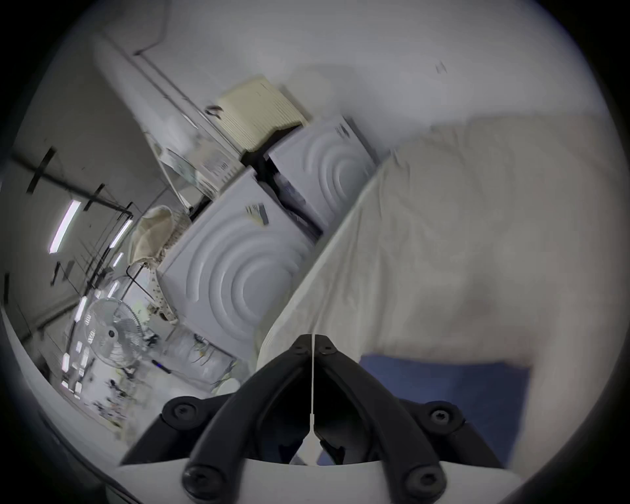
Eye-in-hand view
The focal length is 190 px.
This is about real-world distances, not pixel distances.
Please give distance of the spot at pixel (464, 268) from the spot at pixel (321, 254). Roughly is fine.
0.38 meters
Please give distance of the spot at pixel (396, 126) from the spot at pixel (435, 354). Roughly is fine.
1.10 meters
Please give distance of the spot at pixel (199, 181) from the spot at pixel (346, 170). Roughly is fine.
0.67 meters
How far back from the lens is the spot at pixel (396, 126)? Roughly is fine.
0.83 meters
